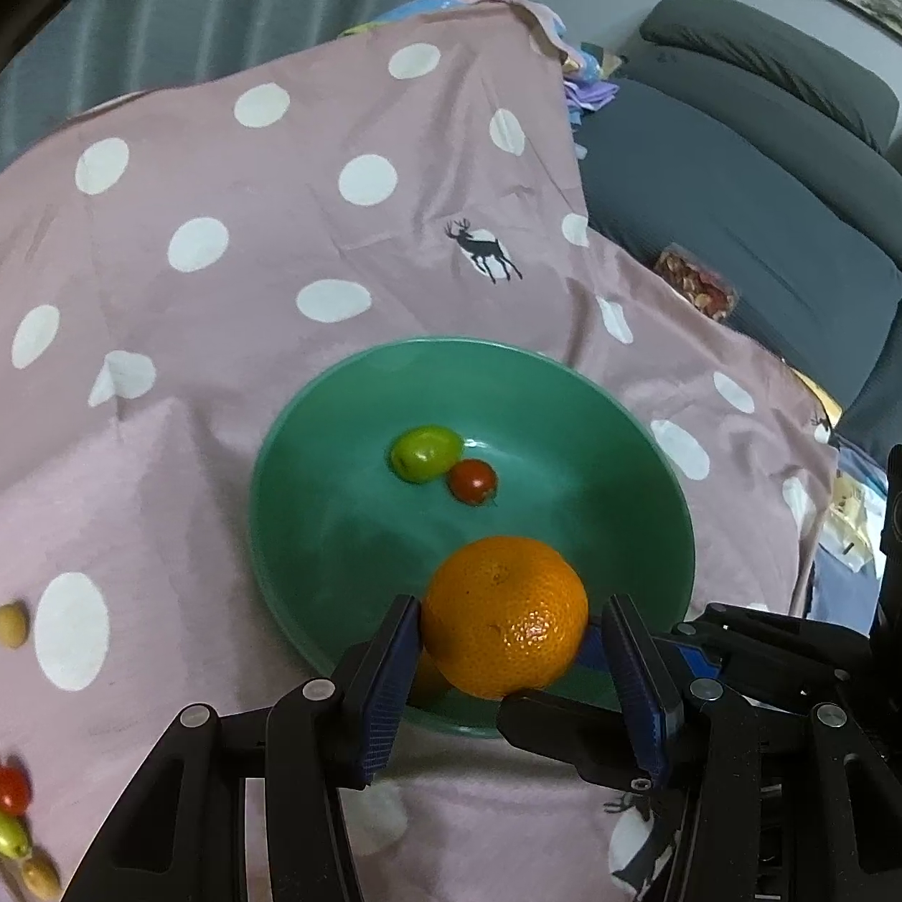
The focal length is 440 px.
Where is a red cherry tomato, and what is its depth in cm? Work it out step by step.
Pixel: (473, 481)
Opposite edges: (453, 495), (492, 468)
Span in the image = √((492 - 453)² + (495 - 468)²) = 47 px
True span ≈ 2.8 cm
Distance = focal length · true span / span in the image = 440 · 2.8 / 47 = 26.2 cm
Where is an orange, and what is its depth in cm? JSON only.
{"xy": [506, 616], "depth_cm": 10.2}
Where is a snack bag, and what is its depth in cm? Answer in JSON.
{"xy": [696, 284], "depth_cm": 51.9}
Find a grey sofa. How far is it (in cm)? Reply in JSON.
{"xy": [842, 273], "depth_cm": 50.5}
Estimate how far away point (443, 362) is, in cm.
24.7
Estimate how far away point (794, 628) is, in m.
0.140
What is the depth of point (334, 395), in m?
0.210
